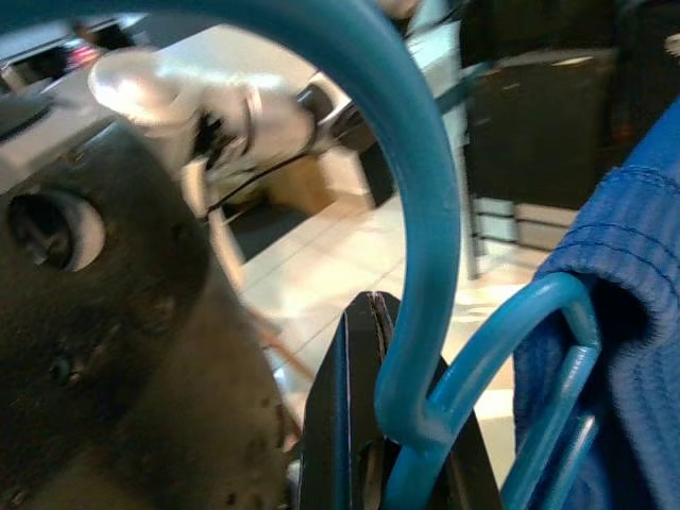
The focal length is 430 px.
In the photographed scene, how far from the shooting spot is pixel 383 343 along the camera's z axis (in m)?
0.080

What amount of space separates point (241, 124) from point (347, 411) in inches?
11.97

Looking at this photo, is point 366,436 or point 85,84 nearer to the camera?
point 366,436

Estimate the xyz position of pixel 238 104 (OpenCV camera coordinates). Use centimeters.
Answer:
(-8.0, -11.1, 33.1)

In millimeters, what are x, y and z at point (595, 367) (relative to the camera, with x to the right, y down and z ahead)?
(61, 28, 102)

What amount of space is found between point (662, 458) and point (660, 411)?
1.2 centimetres

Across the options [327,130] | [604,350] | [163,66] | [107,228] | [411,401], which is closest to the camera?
[411,401]

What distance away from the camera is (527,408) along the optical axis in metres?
0.105

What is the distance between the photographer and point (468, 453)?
6.3cm

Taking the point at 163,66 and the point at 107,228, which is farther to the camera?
the point at 163,66

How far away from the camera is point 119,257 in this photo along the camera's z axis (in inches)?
8.35

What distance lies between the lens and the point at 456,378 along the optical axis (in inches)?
2.44

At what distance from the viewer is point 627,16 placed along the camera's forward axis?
0.843m

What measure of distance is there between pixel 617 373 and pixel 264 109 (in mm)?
313

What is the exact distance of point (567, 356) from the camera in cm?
9.4

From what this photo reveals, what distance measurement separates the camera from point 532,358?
4.01 inches

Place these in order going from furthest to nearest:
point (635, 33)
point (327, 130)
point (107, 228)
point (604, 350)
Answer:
point (635, 33)
point (327, 130)
point (107, 228)
point (604, 350)

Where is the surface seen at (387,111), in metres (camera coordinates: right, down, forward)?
(0.006, -0.019, 0.060)

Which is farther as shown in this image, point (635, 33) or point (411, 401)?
point (635, 33)

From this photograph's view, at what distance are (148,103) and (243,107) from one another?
0.259ft

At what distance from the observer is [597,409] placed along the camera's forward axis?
0.105 m
